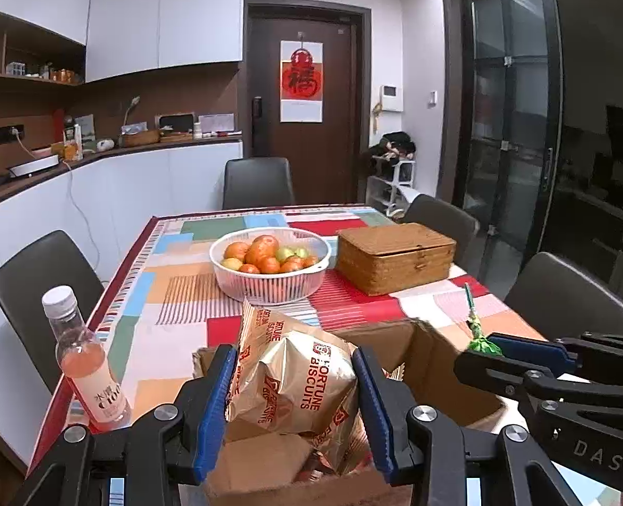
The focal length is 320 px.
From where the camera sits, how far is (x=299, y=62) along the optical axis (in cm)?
214.9

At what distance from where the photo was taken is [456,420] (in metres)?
0.26

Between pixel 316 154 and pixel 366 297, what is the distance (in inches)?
80.59

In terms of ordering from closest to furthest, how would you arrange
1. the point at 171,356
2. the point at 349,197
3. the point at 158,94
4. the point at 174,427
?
the point at 174,427 → the point at 171,356 → the point at 158,94 → the point at 349,197

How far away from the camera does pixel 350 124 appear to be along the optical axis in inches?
96.51

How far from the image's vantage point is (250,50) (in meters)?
2.02

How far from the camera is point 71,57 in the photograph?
1.37 m

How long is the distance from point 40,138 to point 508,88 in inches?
108.26

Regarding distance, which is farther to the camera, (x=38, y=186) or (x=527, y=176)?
(x=527, y=176)

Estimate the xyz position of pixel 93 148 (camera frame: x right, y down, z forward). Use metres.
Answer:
(-1.387, -0.702, 1.628)

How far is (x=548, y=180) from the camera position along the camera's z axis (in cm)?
120.1

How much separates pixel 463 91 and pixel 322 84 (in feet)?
3.58

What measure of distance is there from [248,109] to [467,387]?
7.384ft

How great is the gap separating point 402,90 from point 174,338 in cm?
246.1

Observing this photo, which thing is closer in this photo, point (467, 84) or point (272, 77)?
point (467, 84)

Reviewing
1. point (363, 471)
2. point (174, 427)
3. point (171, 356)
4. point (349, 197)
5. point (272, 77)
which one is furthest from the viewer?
point (349, 197)

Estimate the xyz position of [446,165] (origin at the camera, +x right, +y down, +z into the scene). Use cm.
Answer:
(87.7, -57.4, 189.1)

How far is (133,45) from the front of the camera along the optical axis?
141.3 cm

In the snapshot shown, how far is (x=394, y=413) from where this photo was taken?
79 millimetres

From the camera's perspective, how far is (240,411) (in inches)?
3.86

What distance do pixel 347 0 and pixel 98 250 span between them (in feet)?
8.04

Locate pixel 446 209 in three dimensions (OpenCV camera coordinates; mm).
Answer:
(426, -140, 939)

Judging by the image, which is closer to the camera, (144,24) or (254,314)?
(254,314)
